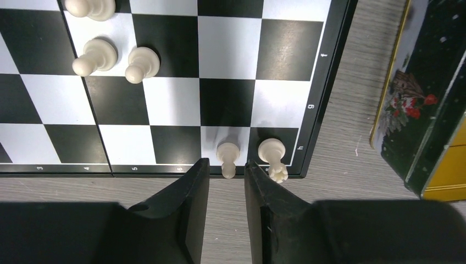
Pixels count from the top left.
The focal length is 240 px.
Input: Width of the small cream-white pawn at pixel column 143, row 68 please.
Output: About 1.5 centimetres.
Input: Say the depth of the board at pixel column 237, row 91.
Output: The board at pixel column 237, row 91 sits about 13.8 centimetres away.
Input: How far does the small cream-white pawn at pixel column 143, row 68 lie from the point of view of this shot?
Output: Close to 11.1 centimetres.
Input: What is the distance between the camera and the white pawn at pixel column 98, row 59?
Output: Looks like 11.1 centimetres.
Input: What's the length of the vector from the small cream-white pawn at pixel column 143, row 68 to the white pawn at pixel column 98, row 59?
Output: Around 2.2 centimetres.
